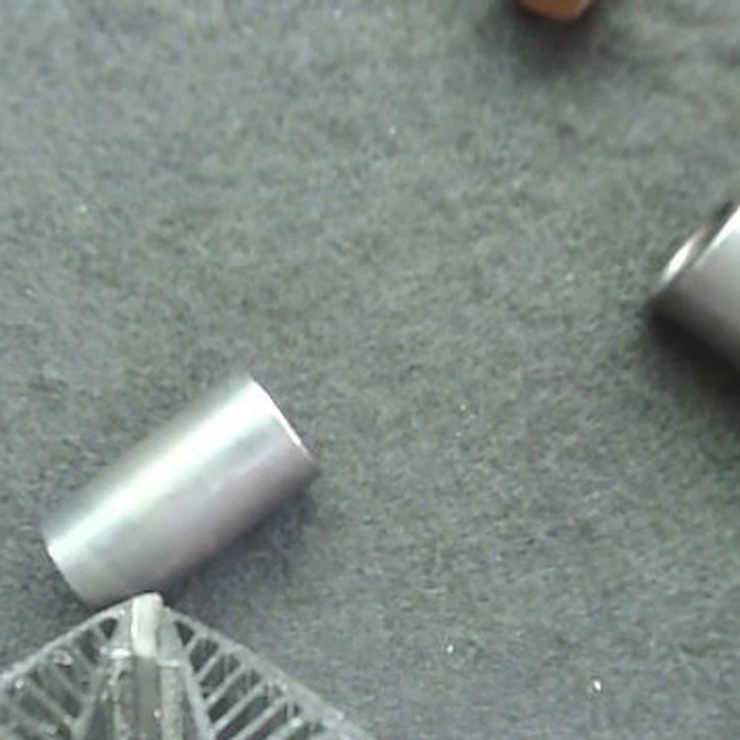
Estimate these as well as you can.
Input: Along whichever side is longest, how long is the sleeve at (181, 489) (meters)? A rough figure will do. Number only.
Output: 0.04
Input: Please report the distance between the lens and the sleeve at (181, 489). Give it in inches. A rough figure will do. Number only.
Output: 5
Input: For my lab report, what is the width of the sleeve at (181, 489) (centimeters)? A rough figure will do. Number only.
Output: 2
